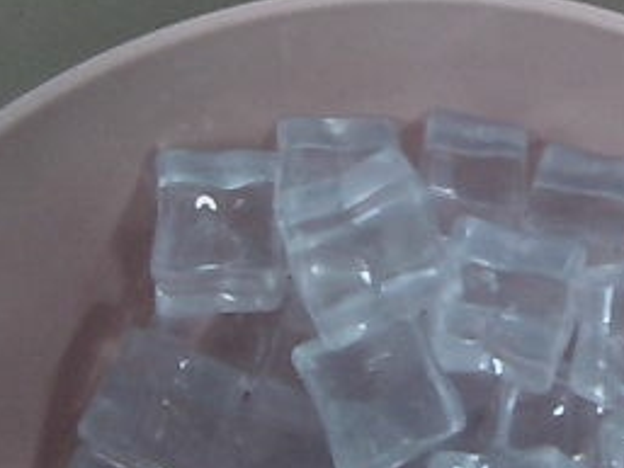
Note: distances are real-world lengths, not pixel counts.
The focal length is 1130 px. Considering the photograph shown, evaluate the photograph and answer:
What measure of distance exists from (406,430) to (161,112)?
6.7 centimetres

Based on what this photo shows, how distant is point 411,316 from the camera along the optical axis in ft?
0.641

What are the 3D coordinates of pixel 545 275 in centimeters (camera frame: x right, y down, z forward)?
(4.0, 0.7, 19.5)

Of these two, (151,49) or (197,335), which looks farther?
(197,335)

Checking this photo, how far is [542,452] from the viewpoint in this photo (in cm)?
19.0

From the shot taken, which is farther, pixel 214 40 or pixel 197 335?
pixel 197 335

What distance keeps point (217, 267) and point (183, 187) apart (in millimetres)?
15

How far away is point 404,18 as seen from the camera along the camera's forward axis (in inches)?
7.43

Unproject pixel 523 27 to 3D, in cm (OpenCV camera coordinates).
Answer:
(3.6, -3.5, 18.8)

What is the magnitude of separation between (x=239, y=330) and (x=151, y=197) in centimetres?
2.8

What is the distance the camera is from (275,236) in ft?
0.654

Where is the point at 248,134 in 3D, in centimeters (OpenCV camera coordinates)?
(-1.1, -1.8, 20.2)

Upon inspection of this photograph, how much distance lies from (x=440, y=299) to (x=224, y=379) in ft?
0.130

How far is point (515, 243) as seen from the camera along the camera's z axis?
0.196 m

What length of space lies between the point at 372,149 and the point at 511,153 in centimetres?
2.5

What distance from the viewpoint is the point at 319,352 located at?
19.6cm

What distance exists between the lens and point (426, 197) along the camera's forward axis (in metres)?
0.199

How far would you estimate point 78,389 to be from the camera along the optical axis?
21.1cm

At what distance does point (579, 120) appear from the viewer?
7.81 inches

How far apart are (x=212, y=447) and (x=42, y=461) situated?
0.107 feet
